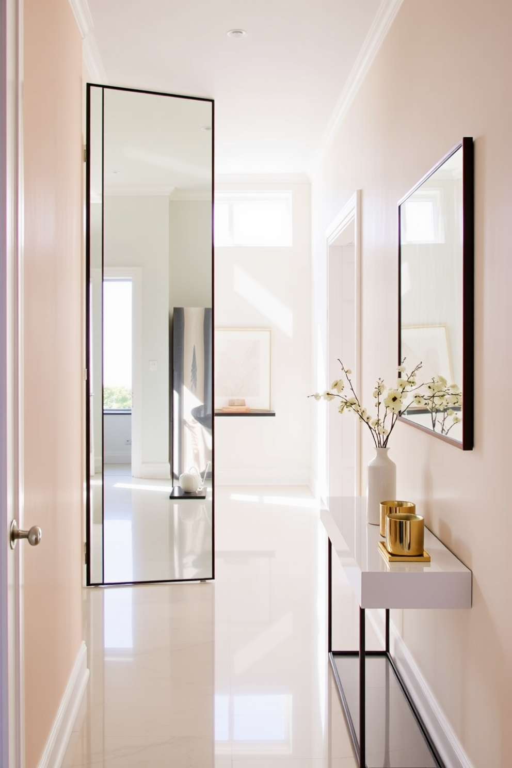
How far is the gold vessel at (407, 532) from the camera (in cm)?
213.1
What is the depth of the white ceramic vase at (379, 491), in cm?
263.5
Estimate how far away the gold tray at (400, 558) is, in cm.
211.1
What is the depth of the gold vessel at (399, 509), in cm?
236.9
